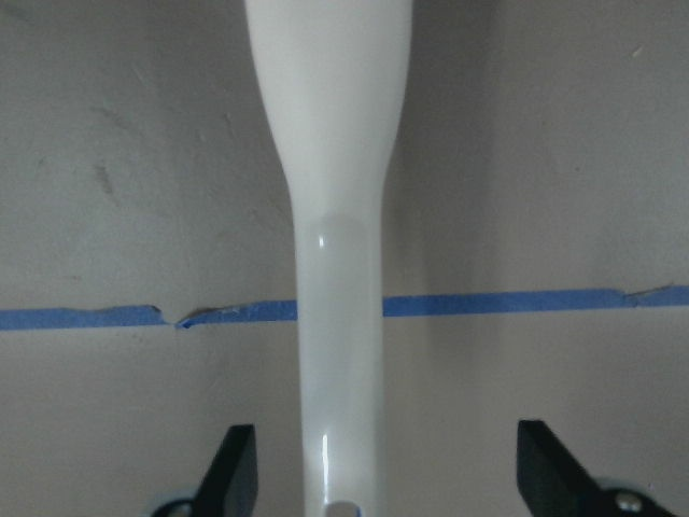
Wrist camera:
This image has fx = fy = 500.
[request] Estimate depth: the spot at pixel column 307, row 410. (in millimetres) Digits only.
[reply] 140
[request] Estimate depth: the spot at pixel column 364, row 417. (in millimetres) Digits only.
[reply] 136
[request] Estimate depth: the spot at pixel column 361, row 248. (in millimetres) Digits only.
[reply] 130
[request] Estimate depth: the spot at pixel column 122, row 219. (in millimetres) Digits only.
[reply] 187
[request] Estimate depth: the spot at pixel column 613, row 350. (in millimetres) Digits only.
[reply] 217
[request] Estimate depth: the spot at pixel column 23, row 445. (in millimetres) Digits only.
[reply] 238
